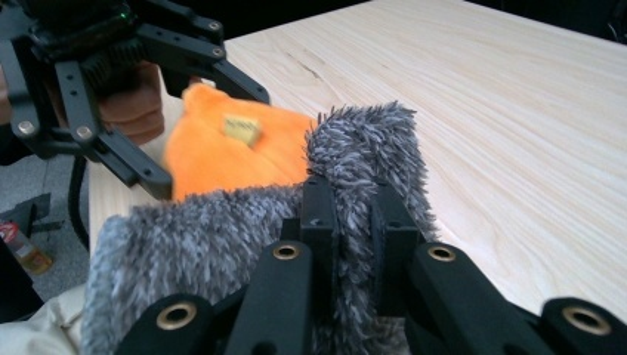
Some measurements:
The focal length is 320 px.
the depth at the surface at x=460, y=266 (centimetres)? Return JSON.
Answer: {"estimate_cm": 6.4}
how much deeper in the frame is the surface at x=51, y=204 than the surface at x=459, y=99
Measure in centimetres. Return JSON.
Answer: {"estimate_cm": 92.8}
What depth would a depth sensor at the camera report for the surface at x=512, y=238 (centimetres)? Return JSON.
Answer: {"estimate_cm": 21.0}
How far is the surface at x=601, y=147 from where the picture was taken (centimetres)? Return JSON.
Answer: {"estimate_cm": 26.4}
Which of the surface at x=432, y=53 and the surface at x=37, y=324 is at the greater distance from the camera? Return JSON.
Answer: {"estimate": "surface at x=432, y=53"}
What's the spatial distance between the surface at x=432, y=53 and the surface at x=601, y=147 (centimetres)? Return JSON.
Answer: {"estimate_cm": 21.6}
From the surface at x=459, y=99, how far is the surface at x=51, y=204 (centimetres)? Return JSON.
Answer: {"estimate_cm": 151.8}
